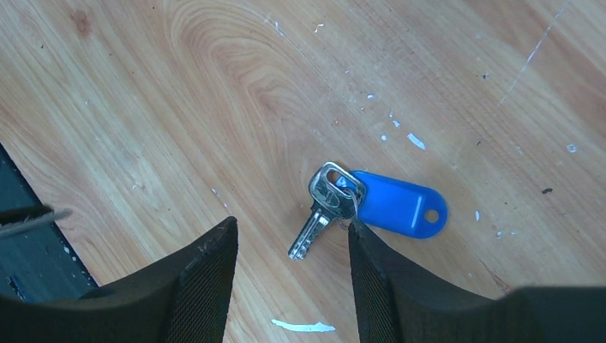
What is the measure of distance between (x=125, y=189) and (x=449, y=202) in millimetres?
178

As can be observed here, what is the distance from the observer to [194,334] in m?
0.089

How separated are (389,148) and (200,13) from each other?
0.372ft

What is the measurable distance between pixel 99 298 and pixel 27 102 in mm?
233

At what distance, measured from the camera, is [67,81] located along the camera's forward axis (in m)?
0.224

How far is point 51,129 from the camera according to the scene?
235mm

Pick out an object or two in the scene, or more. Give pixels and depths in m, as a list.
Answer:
- wooden table (205, 61): 0.184 m

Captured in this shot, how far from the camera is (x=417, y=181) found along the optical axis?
153 millimetres

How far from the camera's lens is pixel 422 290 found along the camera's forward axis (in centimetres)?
7.7

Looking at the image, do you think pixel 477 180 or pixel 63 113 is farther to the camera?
pixel 63 113

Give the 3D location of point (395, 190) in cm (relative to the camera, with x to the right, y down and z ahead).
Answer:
(3.9, 0.8, 15.4)

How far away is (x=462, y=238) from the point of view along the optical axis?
0.488ft

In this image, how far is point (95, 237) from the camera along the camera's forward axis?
233mm

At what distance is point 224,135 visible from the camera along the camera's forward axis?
0.610ft

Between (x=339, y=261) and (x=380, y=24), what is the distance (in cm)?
10.5

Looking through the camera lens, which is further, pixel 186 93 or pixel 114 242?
pixel 114 242

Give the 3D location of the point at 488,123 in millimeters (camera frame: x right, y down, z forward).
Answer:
(71, -18, 140)

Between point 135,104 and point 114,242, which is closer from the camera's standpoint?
point 135,104
